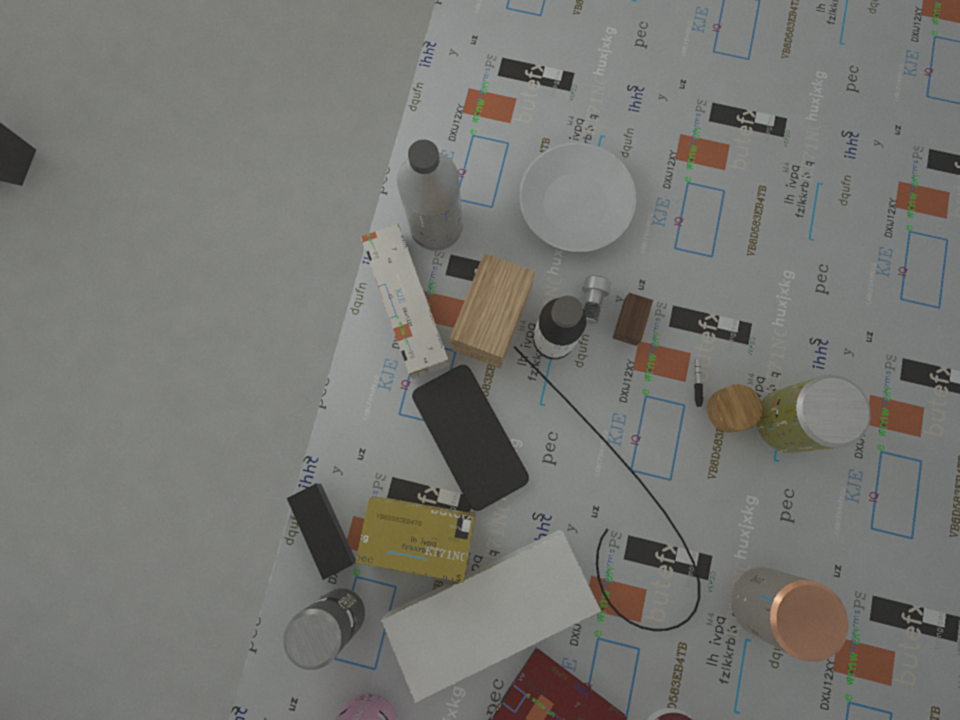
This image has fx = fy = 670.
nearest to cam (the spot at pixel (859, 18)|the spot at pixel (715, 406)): The spot at pixel (715, 406).
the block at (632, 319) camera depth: 0.770m.
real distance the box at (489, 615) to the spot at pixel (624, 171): 0.534m.
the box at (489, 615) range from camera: 0.695m.
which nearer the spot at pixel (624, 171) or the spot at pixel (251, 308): The spot at pixel (624, 171).
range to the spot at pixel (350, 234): 1.683m.
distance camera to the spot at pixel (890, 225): 0.820m.
